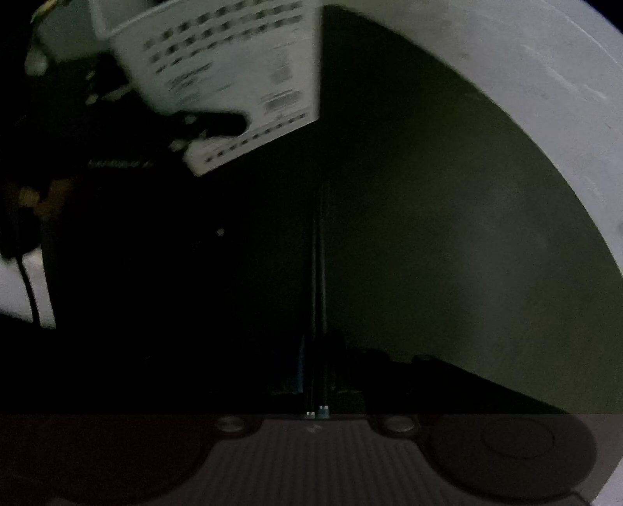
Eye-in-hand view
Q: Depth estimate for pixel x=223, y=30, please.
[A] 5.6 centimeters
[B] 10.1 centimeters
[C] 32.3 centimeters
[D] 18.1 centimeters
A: [B] 10.1 centimeters
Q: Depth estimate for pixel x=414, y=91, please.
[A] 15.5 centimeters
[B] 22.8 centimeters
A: [B] 22.8 centimeters
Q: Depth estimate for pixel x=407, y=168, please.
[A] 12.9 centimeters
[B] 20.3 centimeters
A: [B] 20.3 centimeters
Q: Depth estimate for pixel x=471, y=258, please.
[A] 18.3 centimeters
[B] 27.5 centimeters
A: [A] 18.3 centimeters
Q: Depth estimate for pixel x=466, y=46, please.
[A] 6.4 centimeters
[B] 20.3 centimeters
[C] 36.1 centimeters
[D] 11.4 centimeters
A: [B] 20.3 centimeters
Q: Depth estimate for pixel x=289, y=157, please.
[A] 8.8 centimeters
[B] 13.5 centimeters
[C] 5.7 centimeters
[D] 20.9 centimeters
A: [D] 20.9 centimeters
